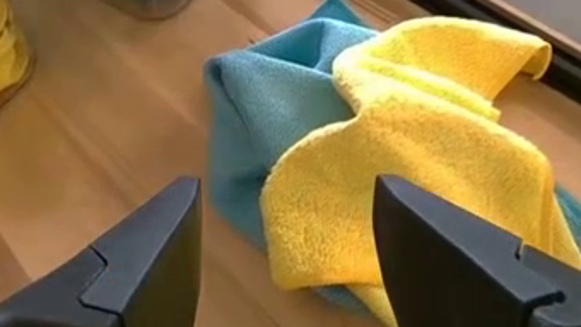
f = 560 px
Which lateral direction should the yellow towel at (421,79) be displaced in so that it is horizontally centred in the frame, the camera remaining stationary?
left
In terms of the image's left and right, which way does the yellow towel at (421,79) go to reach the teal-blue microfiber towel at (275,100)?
left
